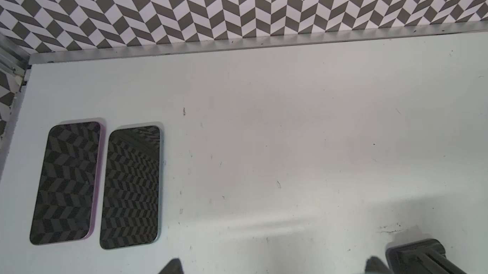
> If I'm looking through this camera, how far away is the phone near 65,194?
Around 0.308 metres.
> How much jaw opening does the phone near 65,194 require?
Around 0.076 metres.
